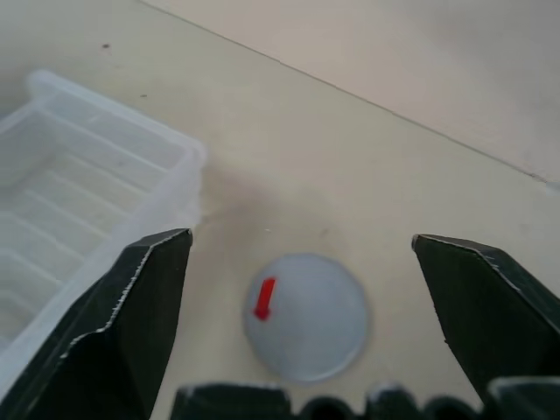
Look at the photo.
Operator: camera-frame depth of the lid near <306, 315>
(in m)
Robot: 0.259
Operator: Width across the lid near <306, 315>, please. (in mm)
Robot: 97
